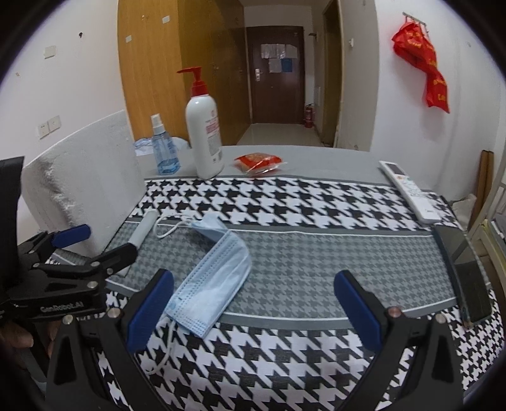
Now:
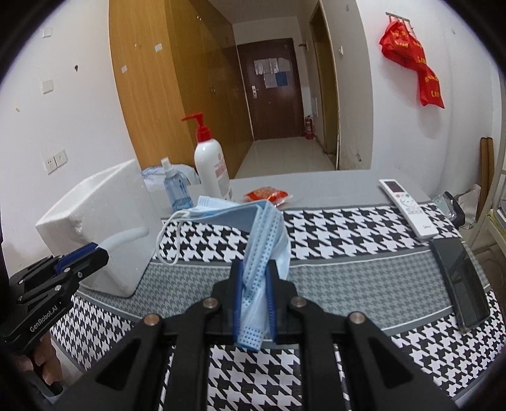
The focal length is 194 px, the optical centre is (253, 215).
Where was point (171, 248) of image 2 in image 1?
[150, 207]
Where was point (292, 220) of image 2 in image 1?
[284, 186]
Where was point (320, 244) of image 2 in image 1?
[314, 212]
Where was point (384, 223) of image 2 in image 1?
[385, 202]
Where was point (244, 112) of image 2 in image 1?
[245, 93]
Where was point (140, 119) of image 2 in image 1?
[139, 89]
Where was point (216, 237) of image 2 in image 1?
[199, 197]
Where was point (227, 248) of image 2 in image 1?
[209, 209]
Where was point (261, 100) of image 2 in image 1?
[263, 84]
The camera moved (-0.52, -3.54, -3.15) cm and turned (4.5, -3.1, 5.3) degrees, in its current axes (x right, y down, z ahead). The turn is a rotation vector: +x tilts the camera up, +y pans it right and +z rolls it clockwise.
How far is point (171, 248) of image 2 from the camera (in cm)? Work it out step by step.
In image 1: (150, 207)
Lens distortion: too large to triangulate
Depth ≈ 32.5 cm
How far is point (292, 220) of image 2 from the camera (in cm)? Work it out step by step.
In image 1: (284, 186)
Lens distortion: small
With the camera's turn undone = (284, 186) rotated by (-4.5, 3.1, -5.3) degrees = (292, 198)
Parallax in y = 198 - 220 = -22 px
Pixels from centre = 198 - 215 = -17 px
Depth = (focal length × move down - pixels from centre × move ahead) / parallax = (194 × (-3.54) - (-17) × (-3.15)) / (-22) = (-686.76 - 53.55) / (-22) = -740.31 / (-22) = 33.7 cm
